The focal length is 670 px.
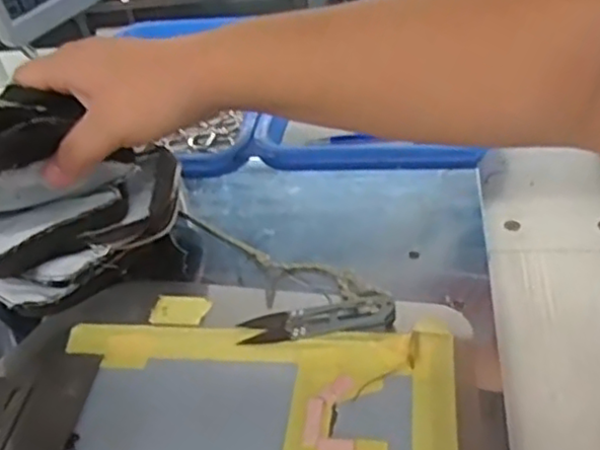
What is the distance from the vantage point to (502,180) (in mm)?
549

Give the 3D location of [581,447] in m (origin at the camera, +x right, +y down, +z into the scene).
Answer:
(0.157, 0.124, 0.370)

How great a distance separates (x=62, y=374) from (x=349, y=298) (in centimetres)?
19.3

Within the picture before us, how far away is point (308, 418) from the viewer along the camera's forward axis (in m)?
0.388

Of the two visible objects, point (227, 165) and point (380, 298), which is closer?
point (380, 298)

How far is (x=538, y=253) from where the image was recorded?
48.7 centimetres

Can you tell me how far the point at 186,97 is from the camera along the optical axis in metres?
0.413

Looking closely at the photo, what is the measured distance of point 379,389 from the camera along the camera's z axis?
1.300 feet

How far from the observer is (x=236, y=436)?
0.382 metres

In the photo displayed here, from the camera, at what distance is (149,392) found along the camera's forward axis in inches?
16.32

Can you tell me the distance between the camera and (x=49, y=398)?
1.371 feet

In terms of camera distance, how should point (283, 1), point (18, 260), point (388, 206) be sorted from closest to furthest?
1. point (18, 260)
2. point (388, 206)
3. point (283, 1)

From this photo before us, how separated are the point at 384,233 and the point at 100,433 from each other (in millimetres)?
241

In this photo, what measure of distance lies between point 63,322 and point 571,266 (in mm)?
360

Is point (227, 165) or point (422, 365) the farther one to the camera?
point (227, 165)

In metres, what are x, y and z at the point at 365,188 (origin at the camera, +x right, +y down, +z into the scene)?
(0.053, -0.030, 0.542)

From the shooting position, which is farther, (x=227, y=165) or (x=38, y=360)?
(x=227, y=165)

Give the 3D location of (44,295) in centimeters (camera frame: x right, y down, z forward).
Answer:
(-18.1, 5.0, 47.2)

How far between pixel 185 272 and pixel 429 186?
0.203m

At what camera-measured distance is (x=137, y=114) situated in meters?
0.417

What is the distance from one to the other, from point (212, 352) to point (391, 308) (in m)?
0.120

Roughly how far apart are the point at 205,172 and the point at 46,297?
0.185 metres

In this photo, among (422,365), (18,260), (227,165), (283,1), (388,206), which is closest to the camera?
(422,365)
